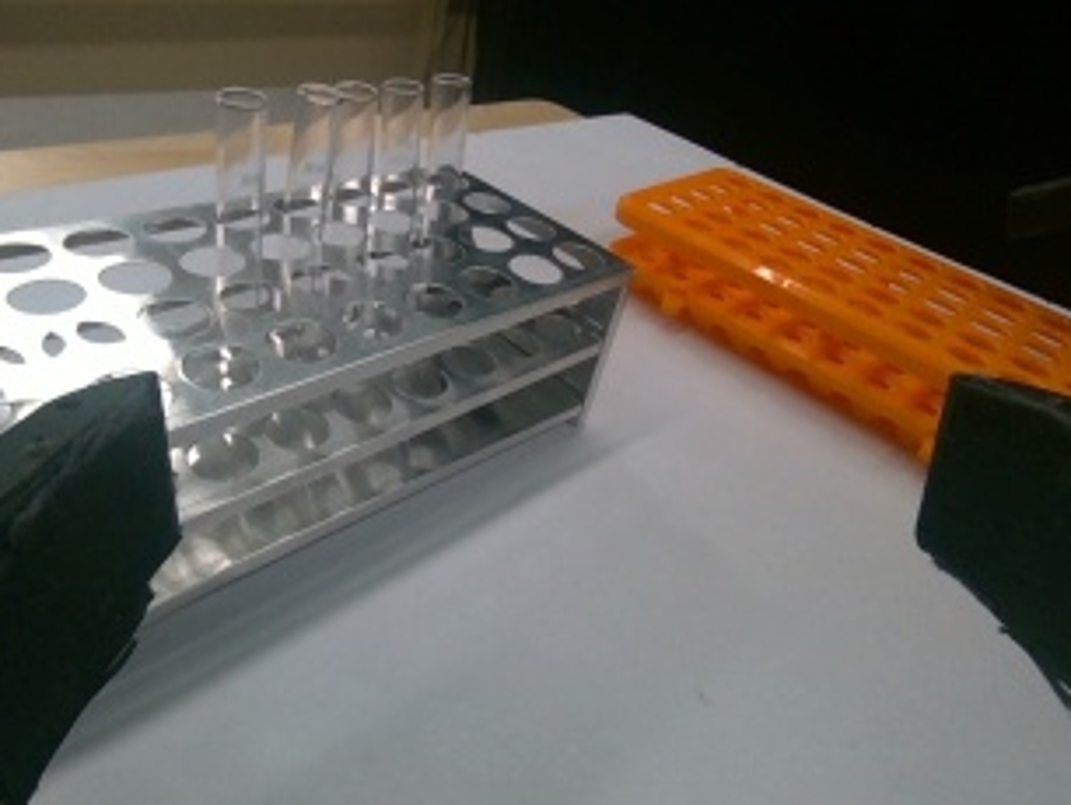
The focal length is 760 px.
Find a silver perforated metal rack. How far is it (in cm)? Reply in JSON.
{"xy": [358, 372], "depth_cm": 20.1}
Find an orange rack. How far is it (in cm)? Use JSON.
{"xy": [803, 288], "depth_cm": 35.2}
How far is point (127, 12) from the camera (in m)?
1.452
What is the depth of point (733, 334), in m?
0.378
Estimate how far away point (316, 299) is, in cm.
21.9
